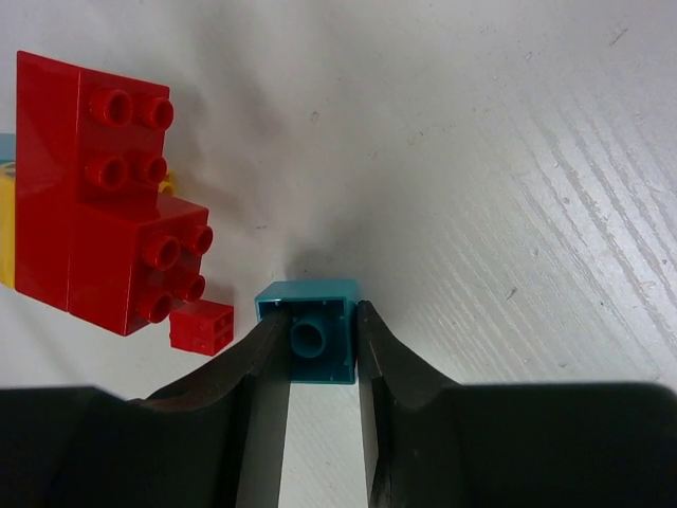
Q: how far the desk seen at (508, 159) from the teal brick seen at (309, 341)
[inches]
A: 3.4 inches
Q: Report the point-to-point distance between pixel (659, 22) and pixel (172, 148). [inches]
A: 6.3 inches
Q: What distance is pixel (659, 22) from the camera at (inches)?
A: 4.4 inches
Q: Say whether pixel (176, 64) sits closer to the lens than pixel (392, 54) does. Reply YES or NO.
A: NO
Q: Is the desk seen at (508, 159) less than 8.5 inches from the camera? Reply YES or NO.
A: YES
Q: In this picture, how far from the camera is the teal brick seen at (309, 341) (inches)?
A: 5.5 inches
